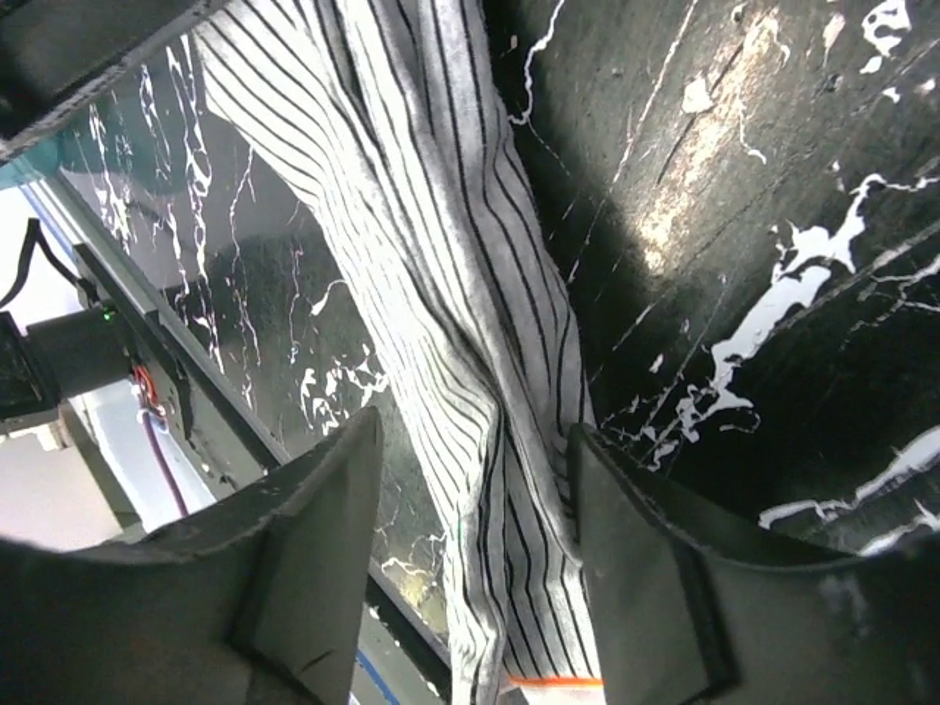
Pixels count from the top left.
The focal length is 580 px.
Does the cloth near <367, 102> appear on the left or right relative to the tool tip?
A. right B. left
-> B
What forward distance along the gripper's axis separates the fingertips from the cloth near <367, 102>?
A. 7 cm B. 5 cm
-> B
